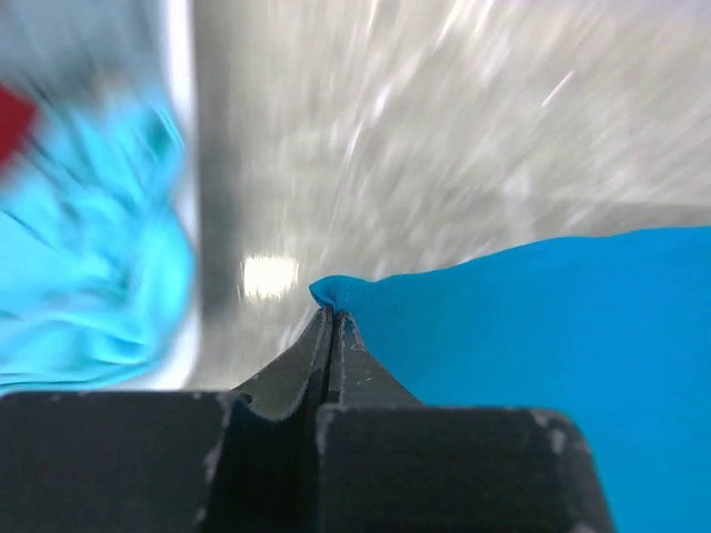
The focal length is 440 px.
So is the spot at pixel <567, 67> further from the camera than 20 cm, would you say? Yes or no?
Yes.
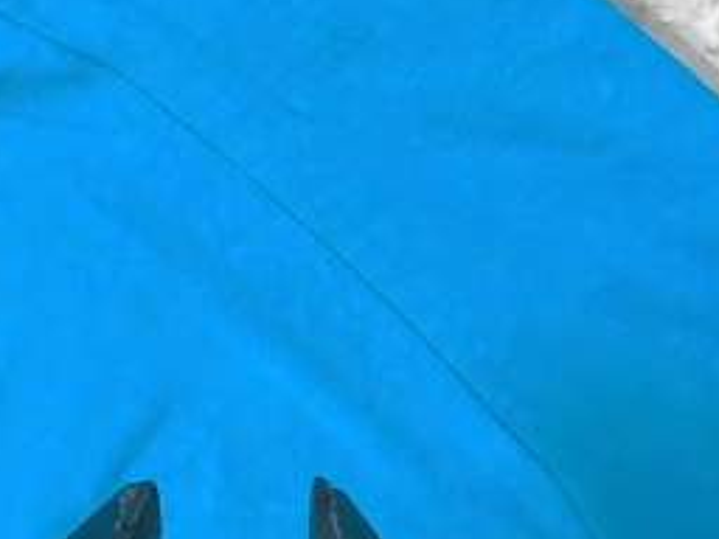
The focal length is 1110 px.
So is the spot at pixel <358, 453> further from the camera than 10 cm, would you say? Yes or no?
Yes.
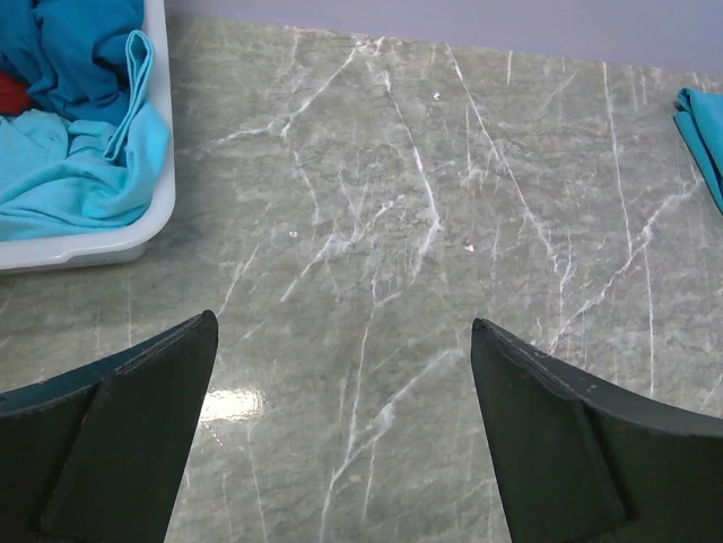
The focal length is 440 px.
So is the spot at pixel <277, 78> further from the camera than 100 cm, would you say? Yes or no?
No.
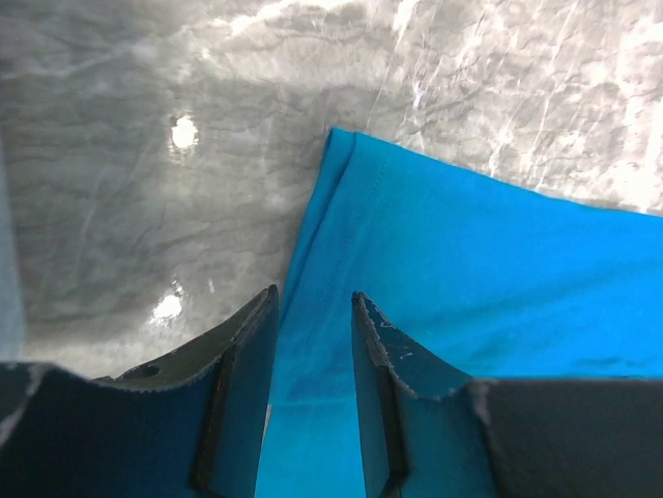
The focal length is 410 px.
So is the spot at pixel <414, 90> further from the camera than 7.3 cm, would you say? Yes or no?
Yes.
